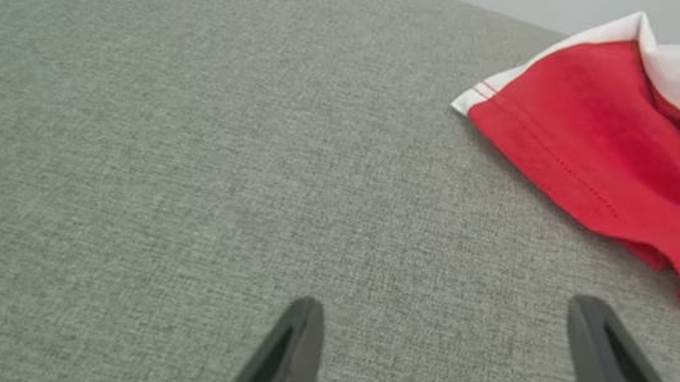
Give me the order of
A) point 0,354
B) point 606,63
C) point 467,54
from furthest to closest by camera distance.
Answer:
point 467,54, point 606,63, point 0,354

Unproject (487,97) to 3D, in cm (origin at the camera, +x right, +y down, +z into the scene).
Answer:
(5.9, -3.8, 24.8)

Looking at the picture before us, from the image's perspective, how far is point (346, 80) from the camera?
0.874 feet

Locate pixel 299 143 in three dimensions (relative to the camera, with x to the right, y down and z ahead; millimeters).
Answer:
(-14, -17, 226)

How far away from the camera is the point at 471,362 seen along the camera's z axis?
0.542ft

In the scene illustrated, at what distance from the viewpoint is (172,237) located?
0.610ft

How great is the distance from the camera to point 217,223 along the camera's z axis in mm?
192

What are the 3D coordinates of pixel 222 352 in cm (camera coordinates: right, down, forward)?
(-3.0, 4.1, 16.0)

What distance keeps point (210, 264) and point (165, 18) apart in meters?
0.150

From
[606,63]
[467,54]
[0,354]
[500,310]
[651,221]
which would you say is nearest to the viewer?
[0,354]

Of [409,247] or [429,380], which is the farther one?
[409,247]

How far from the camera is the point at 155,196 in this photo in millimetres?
198

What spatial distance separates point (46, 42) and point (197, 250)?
127mm

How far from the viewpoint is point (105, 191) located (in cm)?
19.7

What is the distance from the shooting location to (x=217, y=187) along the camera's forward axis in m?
0.203

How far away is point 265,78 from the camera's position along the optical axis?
25.8cm

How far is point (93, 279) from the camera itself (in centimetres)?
17.3

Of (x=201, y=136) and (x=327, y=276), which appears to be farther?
(x=201, y=136)

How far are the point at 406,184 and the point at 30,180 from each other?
115 mm

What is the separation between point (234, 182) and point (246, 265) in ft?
0.116

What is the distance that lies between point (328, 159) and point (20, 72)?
113 mm

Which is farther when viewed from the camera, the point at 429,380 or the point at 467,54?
the point at 467,54
